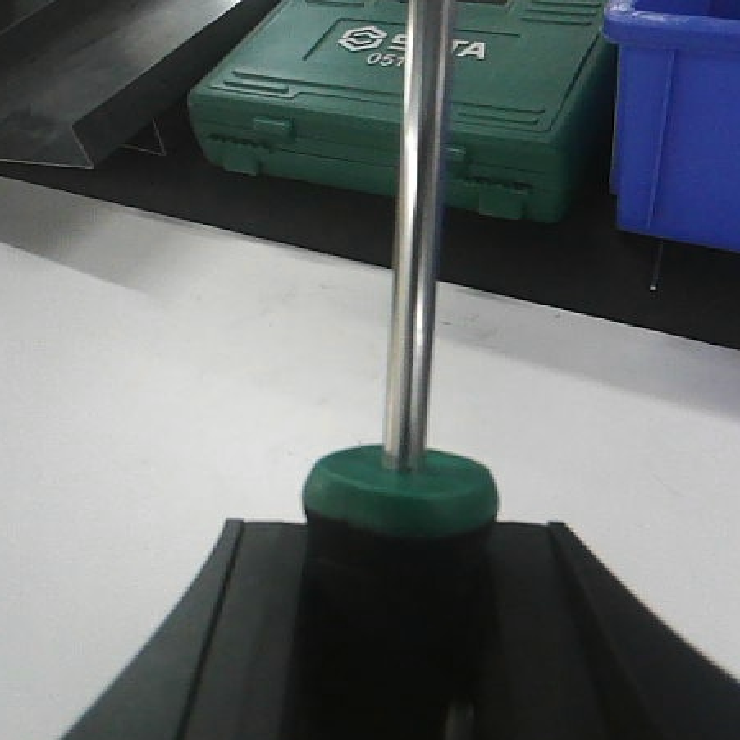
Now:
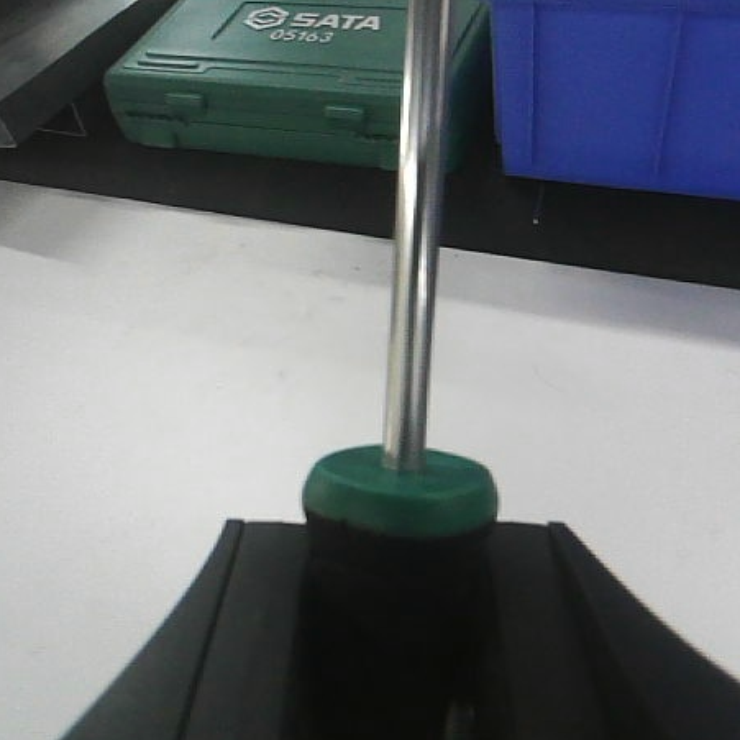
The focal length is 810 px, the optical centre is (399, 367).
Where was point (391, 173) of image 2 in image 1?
[486, 217]
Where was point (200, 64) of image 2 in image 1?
[290, 88]
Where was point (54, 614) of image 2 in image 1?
hidden
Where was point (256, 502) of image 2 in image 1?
hidden
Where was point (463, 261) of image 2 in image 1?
[565, 324]
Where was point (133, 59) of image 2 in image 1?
[219, 78]
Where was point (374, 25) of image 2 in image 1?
[480, 53]
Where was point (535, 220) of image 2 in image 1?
[652, 287]
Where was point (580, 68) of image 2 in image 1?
[721, 122]
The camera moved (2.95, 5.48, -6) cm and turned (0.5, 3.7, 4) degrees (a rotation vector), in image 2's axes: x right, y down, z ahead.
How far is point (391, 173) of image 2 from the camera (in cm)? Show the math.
Same point in image 1: (486, 217)
Lens distortion: small
Without the rotation = (486, 217) rotated by (-0.5, -3.7, -4) degrees = (423, 221)
Shift in y = 221 - 173 = 48 px
Pixels from centre = 221 - 367 = -146 px
Depth = (focal length * move down - pixels from centre * move ahead) / shift = (810 * 5.48 - (-146) * (-6)) / 48 = (4438.8 - 876) / 48 = 3562.8 / 48 = 74.2 cm
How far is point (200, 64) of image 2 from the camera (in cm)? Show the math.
Same point in image 1: (290, 88)
Lens distortion: small
Without the rotation = (290, 88) rotated by (-0.5, -3.7, -4) degrees = (217, 103)
Shift in y = 103 - 64 = 39 px
Pixels from centre = 103 - 367 = -264 px
Depth = (focal length * move down - pixels from centre * move ahead) / shift = (810 * 5.48 - (-264) * (-6)) / 39 = (4438.8 - 1584) / 39 = 2854.8 / 39 = 73.2 cm
